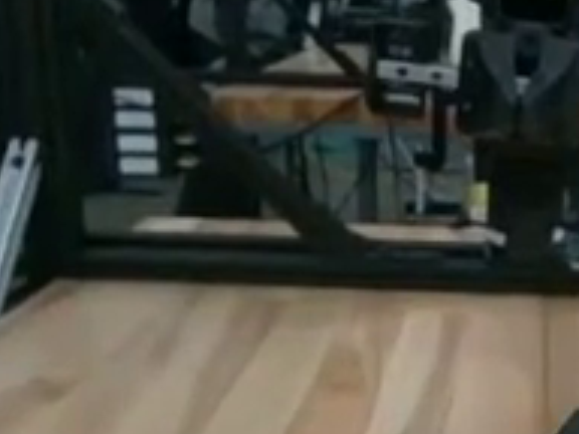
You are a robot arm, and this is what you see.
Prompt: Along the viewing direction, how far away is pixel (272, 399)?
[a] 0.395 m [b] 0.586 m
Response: b

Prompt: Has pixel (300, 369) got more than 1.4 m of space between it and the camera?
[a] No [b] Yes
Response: a

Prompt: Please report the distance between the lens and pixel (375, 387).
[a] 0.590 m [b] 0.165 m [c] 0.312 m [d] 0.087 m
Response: a

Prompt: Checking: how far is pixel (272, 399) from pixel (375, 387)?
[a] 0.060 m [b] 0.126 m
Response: a

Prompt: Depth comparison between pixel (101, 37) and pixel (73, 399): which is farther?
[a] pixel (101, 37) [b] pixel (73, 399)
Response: a

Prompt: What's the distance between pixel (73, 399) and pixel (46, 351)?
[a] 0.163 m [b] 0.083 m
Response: b

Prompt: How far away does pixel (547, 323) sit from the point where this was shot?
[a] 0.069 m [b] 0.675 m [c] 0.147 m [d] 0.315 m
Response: b

